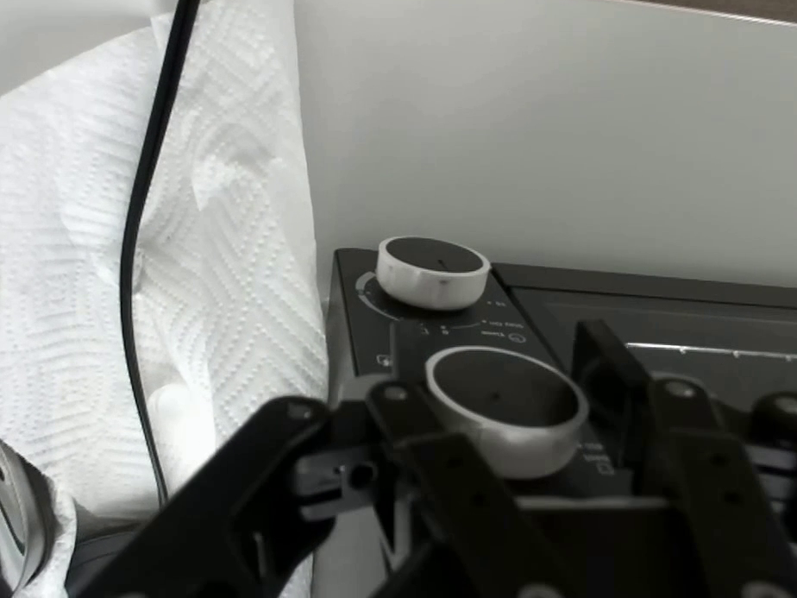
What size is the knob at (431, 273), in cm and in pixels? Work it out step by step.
Physical span ≈ 4.0 cm
Edges: (377, 263), (485, 284)
Apparent span = √((485 - 377)² + (284 - 263)²) = 110 px
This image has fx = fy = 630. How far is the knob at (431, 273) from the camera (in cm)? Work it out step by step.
Depth = focal length · physical span / apparent span = 630 · 4.0 / 110 = 22.9 cm
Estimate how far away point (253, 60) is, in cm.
24.2
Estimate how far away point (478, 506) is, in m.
0.087
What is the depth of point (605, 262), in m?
0.335
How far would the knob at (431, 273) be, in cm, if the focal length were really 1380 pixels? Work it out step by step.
Depth = focal length · physical span / apparent span = 1380 · 4.0 / 110 = 50.2 cm
